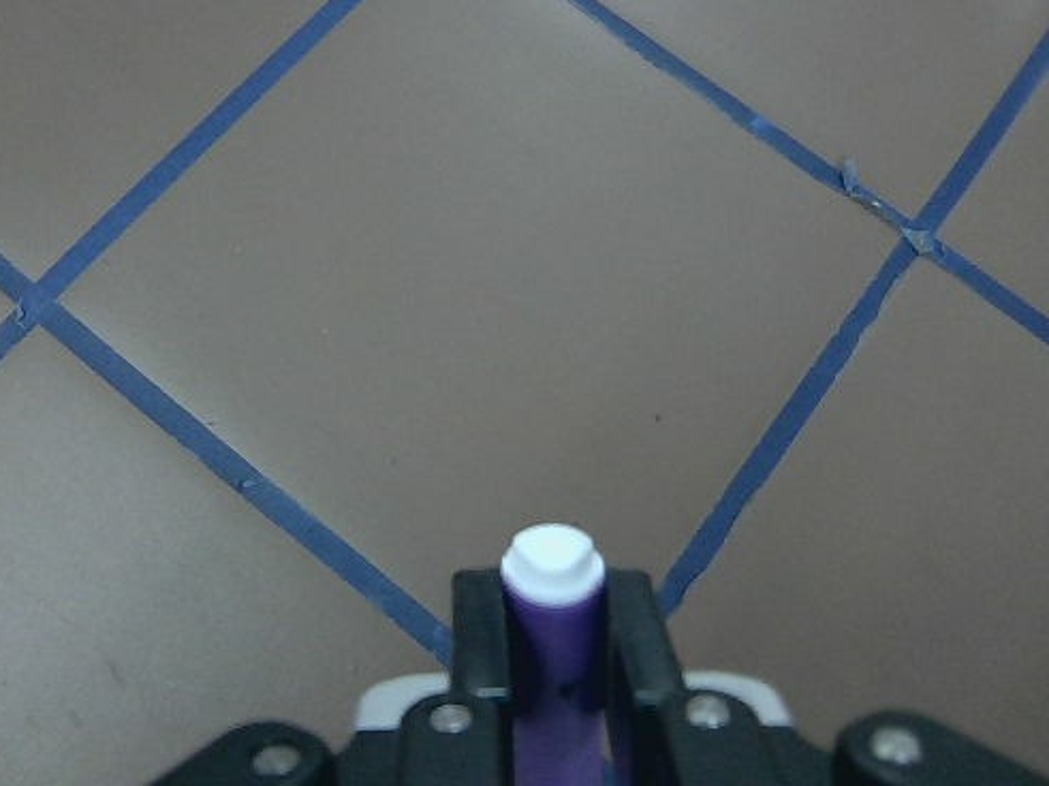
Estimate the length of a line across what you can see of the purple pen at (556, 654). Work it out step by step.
Physical span ~ 1.2 cm
Endpoints: (513, 654), (601, 654)
Apparent span = 601 - 513 = 88 px
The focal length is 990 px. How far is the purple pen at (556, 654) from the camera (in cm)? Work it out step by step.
Distance from the camera = focal length * physical span / apparent span = 990 * 1.2 / 88 = 13.5 cm
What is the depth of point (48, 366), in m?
0.354
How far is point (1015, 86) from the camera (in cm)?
42.7
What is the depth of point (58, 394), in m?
0.351
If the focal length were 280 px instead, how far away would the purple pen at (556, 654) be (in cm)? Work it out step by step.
Distance from the camera = focal length * physical span / apparent span = 280 * 1.2 / 88 = 3.8 cm
